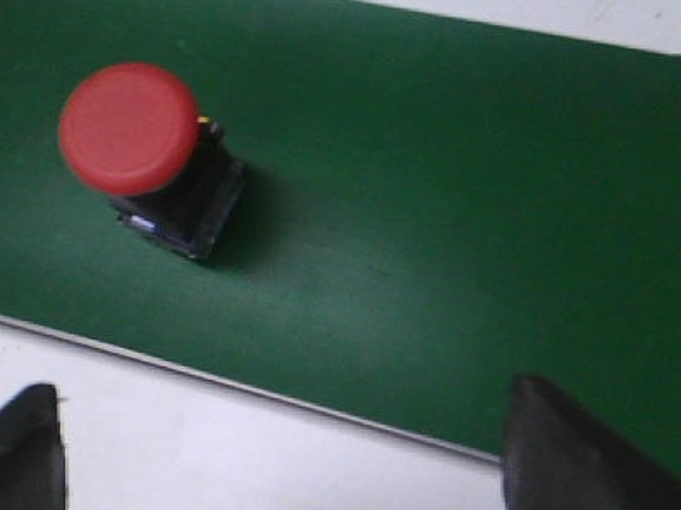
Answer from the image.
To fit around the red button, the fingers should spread 3.5 centimetres.
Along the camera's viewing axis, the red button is 20.8 centimetres out.
